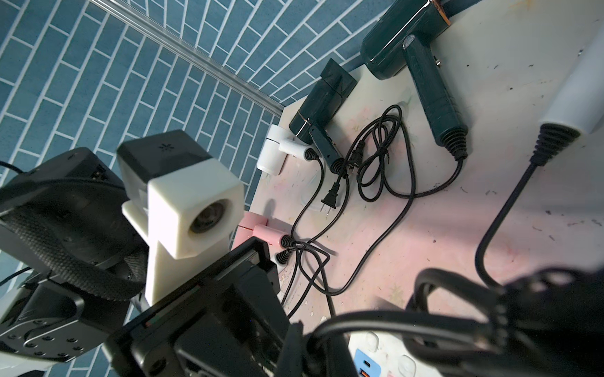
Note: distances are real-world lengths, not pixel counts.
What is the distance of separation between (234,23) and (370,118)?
39.1cm

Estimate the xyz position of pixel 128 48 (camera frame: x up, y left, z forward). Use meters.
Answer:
(0.347, 0.460, 0.656)

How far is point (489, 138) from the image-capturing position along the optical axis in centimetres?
24.3

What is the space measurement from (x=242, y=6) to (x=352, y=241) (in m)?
0.49

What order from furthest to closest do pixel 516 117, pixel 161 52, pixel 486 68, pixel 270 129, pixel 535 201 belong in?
pixel 161 52 > pixel 270 129 > pixel 486 68 > pixel 516 117 > pixel 535 201

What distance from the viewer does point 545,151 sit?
7.42 inches

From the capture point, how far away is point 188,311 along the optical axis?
0.13 meters

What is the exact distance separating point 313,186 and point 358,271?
215 mm

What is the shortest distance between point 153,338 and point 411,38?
0.40 metres

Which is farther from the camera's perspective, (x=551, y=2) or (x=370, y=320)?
(x=551, y=2)

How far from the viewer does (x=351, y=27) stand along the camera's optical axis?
454 millimetres

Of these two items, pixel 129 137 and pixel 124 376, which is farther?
pixel 129 137

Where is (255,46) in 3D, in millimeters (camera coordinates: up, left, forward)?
(331, 115, 608)

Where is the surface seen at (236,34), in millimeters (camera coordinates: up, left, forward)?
(348, 158, 590)

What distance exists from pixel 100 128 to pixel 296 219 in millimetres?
569

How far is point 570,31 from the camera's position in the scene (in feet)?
0.71

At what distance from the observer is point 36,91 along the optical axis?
1.881ft

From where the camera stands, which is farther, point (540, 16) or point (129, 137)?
point (129, 137)

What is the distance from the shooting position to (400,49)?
13.62 inches

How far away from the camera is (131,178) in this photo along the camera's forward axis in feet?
0.34

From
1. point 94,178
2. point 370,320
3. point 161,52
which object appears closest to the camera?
point 370,320

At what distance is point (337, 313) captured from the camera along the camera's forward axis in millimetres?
330

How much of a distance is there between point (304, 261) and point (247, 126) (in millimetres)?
538
